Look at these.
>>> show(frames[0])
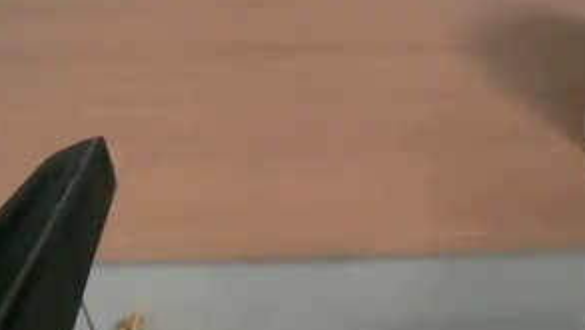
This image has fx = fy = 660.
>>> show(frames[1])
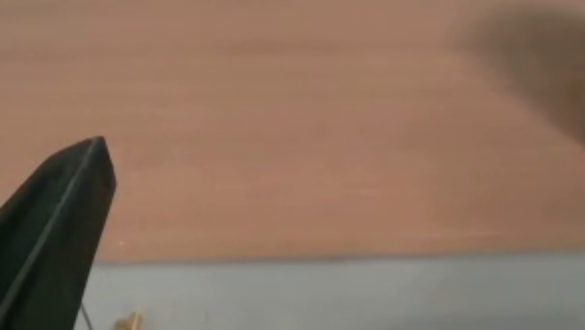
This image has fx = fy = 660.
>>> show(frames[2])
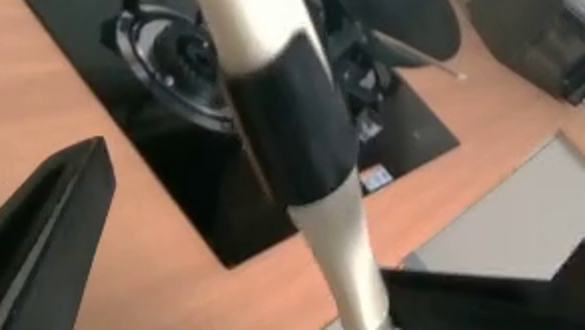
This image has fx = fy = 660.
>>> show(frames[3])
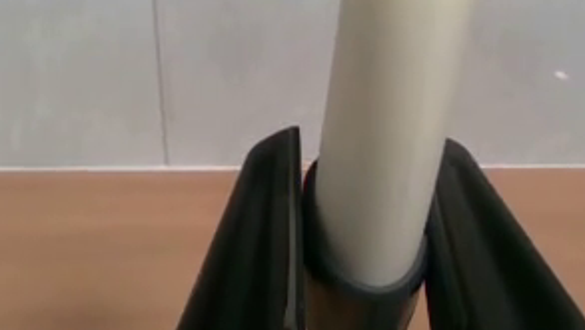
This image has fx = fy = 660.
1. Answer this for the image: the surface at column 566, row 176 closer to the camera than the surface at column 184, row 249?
No
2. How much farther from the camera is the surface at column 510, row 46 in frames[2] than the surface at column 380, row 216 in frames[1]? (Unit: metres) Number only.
0.970
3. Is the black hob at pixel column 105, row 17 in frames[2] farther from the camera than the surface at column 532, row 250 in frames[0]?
Yes
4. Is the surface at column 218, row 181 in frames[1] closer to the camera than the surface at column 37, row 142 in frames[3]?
Yes
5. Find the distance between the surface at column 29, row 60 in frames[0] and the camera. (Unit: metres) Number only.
0.627
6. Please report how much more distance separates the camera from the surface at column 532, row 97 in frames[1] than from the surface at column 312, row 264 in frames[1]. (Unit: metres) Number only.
0.109
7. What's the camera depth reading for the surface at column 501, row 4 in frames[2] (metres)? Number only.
1.470
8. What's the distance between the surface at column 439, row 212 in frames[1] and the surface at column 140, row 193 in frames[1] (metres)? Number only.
0.212
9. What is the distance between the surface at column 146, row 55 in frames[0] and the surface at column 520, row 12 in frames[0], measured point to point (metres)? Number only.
0.395
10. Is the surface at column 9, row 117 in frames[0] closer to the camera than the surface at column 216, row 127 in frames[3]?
Yes
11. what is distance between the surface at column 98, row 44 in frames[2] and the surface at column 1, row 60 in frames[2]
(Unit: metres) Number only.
0.133
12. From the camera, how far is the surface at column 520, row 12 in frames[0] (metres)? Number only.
0.693
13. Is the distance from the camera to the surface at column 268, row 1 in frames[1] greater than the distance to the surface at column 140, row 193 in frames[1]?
Yes
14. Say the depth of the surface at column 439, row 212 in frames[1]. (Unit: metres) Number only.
0.443
